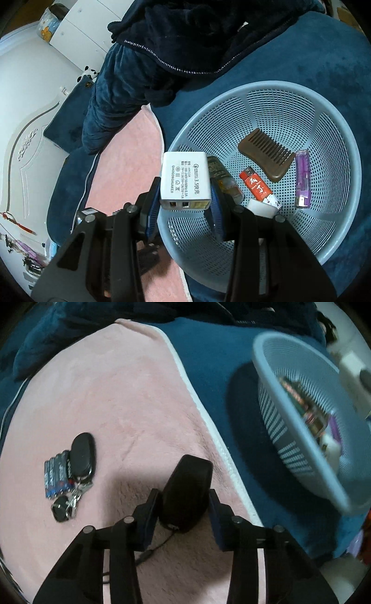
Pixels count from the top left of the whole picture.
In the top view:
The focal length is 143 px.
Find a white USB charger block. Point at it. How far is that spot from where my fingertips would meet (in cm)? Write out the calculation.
Where the fingertips would meet: pixel (184, 188), depth: about 12.9 cm
White USB charger block: pixel (185, 181), depth: about 10.8 cm
Ahead = object depth - fingertip depth = 10.8 - 12.9 = -2.1 cm
Right of the fingertips: about 0.1 cm
Down from the fingertips: about -1.1 cm
Total distance = sqrt(ahead^2 + right^2 + down^2) = sqrt((-2.1)^2 + 0.1^2 + (-1.1)^2) = 2.4 cm
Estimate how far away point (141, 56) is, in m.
0.433
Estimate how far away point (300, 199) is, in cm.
12.4
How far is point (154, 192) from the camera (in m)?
0.096
